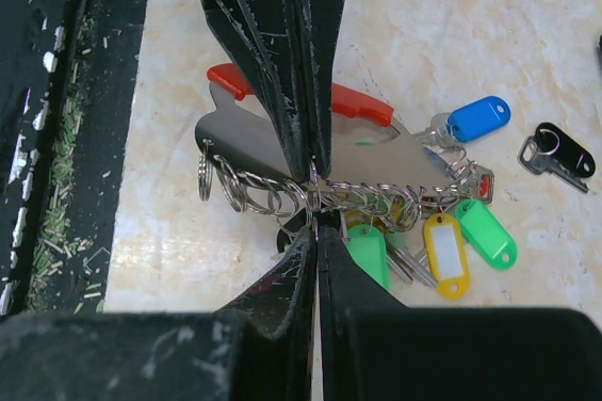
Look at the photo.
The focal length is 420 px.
How broad is the blue tag located at (x=488, y=113)?
[a] 4 cm [b] 2 cm [c] 7 cm
b
please estimate depth for the yellow tag located at (x=449, y=263)
[a] 51 cm [b] 24 cm
b
Please report the distance between the lens and the glossy green tag located at (x=484, y=231).
[a] 12 cm [b] 25 cm [c] 106 cm [d] 51 cm
b
